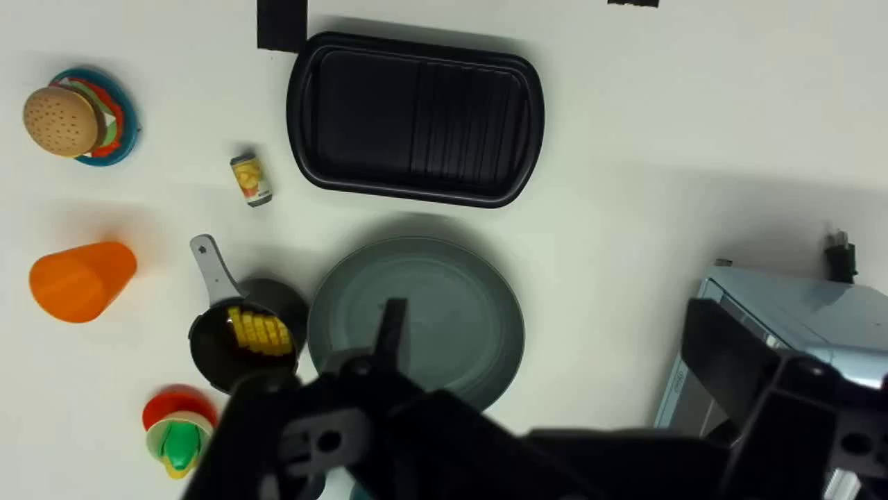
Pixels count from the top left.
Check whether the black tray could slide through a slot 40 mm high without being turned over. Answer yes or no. Yes.
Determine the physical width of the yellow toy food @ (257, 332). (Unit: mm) 64 mm.
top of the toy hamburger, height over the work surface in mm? 66 mm.
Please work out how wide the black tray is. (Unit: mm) 151 mm.
